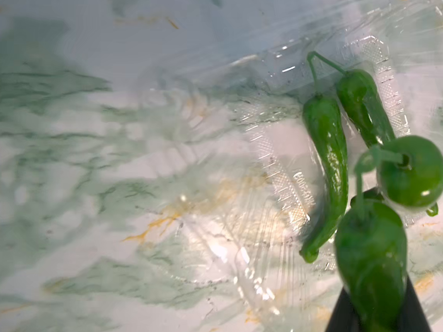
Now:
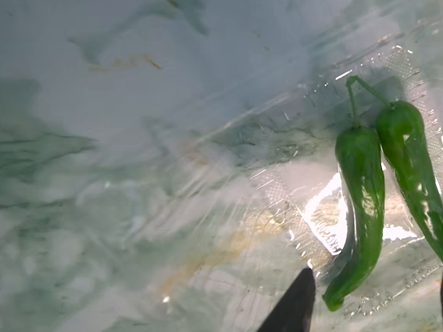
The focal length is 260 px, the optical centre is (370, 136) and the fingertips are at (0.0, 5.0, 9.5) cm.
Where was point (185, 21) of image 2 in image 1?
out of view
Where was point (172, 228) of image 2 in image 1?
[167, 172]
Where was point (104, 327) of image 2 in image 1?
[83, 267]
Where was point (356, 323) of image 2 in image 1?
[323, 281]
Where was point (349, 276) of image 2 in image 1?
[321, 230]
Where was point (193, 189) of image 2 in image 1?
[191, 137]
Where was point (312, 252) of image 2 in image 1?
[290, 205]
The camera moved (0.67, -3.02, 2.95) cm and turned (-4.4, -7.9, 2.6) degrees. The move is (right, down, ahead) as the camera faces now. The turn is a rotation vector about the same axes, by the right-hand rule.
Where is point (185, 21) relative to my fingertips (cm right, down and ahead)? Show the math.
In image 1: out of view, so can't triangulate
Depth by eye ≈ 10.4 cm
Right of the camera ≈ -7.5 cm
Down from the camera ≈ -4.3 cm
From the fingertips = (right, down, depth) - fingertips = (-7.5, -4.3, 10.4) - (0.0, 5.0, 9.5) = (-7.5, -9.3, 0.9) cm
Would closing now pinch that exact spot? no
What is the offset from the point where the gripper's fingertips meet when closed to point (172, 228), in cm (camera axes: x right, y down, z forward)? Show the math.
In image 1: (167, 172)
Lens distortion: small
With the camera's turn undone = (167, 172) rotated by (4.4, 7.9, -2.6) degrees = (222, 157)
Parallax in y = 157 - 228 = -71 px
Pixels from centre = 157 - 136 = 21 px
Depth = (focal length * move down - pixels from centre * move ahead) / parallax = (260 * (-3.02) - 21 * 2.95) / (-71) = (-785.2 - 61.95) / (-71) = -847.15 / (-71) = 11.9 cm
Right of the camera ≈ -9.1 cm
Down from the camera ≈ 4.0 cm
From the fingertips = (right, down, depth) - fingertips = (-9.1, 4.0, 11.9) - (0.0, 5.0, 9.5) = (-9.1, -1.0, 2.4) cm
Would closing now pinch that exact spot? no
